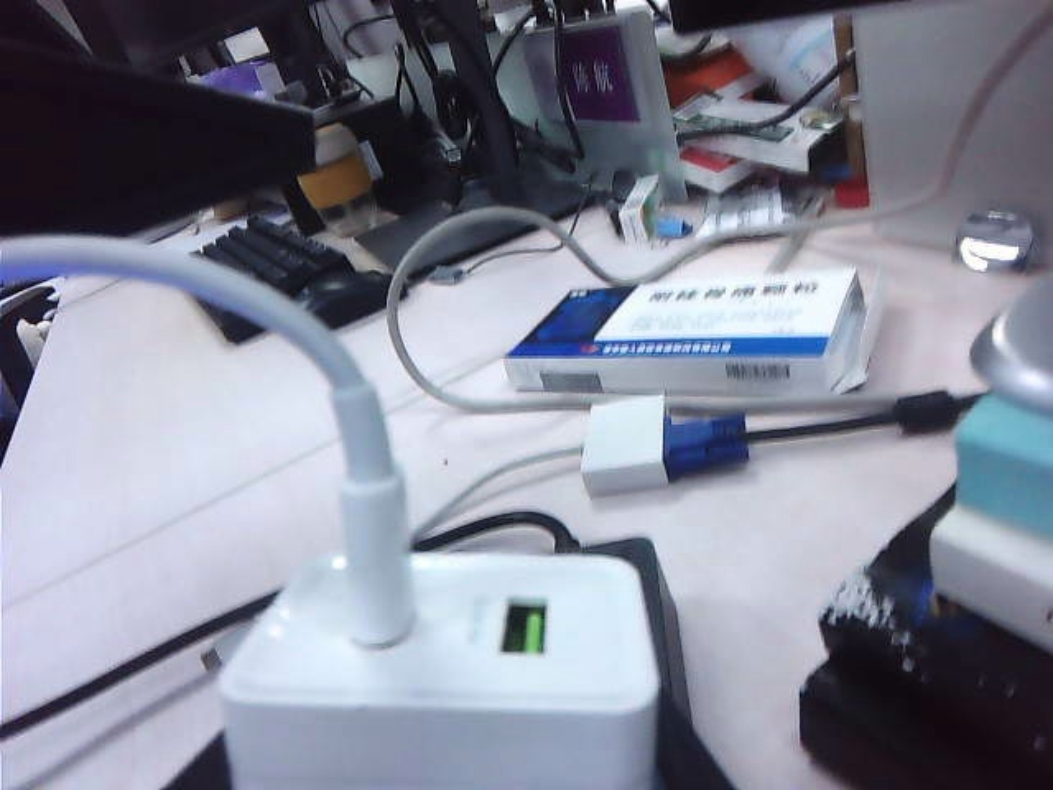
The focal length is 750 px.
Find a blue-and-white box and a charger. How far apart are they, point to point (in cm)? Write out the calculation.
Blue-and-white box: pixel (691, 329), depth ≈ 41.8 cm
Charger: pixel (446, 682), depth ≈ 7.3 cm
Difference across the image ≈ 11.5 cm
Depth difference = 41.8 − 7.3 = 34.5 cm
Distance = √(difference across the image² + depth difference²) = √(11.5² + 34.5²) = 36.4 cm
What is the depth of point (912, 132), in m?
0.45
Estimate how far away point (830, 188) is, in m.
0.60
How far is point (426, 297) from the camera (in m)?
0.69
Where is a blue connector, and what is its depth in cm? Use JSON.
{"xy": [706, 441], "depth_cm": 34.0}
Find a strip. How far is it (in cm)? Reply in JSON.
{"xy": [657, 576], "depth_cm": 25.3}
